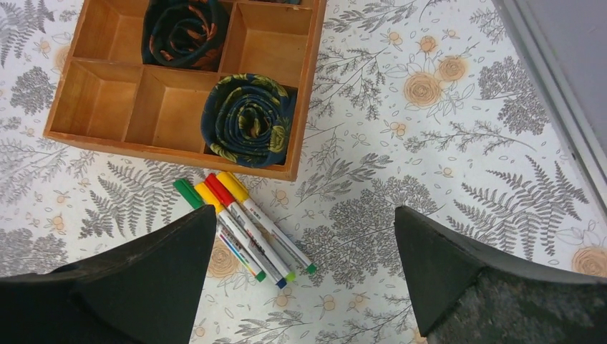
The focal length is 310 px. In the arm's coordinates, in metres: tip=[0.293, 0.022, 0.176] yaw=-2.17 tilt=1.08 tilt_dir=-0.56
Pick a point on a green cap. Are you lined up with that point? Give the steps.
Green cap: at (182, 184)
Where the gripper would land, going straight down: (320, 225)
Error right in the image ≈ -0.147 m
Error up in the image ≈ 0.042 m
Image right, in the arm's axes = (cos(yaw), sin(yaw)) = (cos(-2.17), sin(-2.17)) = (-0.564, -0.826)
Image up, in the arm's axes = (-sin(yaw), cos(yaw)) = (0.826, -0.564)
Move = error right × image right + error up × image up = -0.147 × (-0.564, -0.826) + 0.042 × (0.826, -0.564) = (0.118, 0.098) m
Goal = tip + move = (0.293, 0.022) + (0.118, 0.098) = (0.411, 0.120) m
Distance to move = √(0.118² + 0.098²) = 0.153 m
Lined up (within 0.02 m)? 0.153 ≥ 0.02, so no
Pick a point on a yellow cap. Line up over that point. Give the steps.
Yellow cap: at (228, 179)
Where the gripper would land, going straight down: (320, 225)
Error right in the image ≈ -0.095 m
Error up in the image ≈ 0.047 m
Image right, in the arm's axes = (cos(yaw), sin(yaw)) = (cos(-2.17), sin(-2.17)) = (-0.564, -0.826)
Image up, in the arm's axes = (-sin(yaw), cos(yaw)) = (0.826, -0.564)
Move = error right × image right + error up × image up = -0.095 × (-0.564, -0.826) + 0.047 × (0.826, -0.564) = (0.092, 0.052) m
Goal = tip + move = (0.293, 0.022) + (0.092, 0.052) = (0.385, 0.074) m
Distance to move = √(0.092² + 0.052²) = 0.106 m
Lined up to begin with (within 0.02 m)? 0.106 ≥ 0.02, so no
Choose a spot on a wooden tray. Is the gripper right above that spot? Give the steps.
Wooden tray: at (129, 127)
Where the gripper would land, going straight down: (320, 225)
Error right in the image ≈ -0.189 m
Error up in the image ≈ 0.095 m
Image right, in the arm's axes = (cos(yaw), sin(yaw)) = (cos(-2.17), sin(-2.17)) = (-0.564, -0.826)
Image up, in the arm's axes = (-sin(yaw), cos(yaw)) = (0.826, -0.564)
Move = error right × image right + error up × image up = -0.189 × (-0.564, -0.826) + 0.095 × (0.826, -0.564) = (0.185, 0.103) m
Goal = tip + move = (0.293, 0.022) + (0.185, 0.103) = (0.478, 0.125) m
Distance to move = √(0.185² + 0.103²) = 0.212 m
Lined up (within 0.02 m)? 0.212 ≥ 0.02, so no
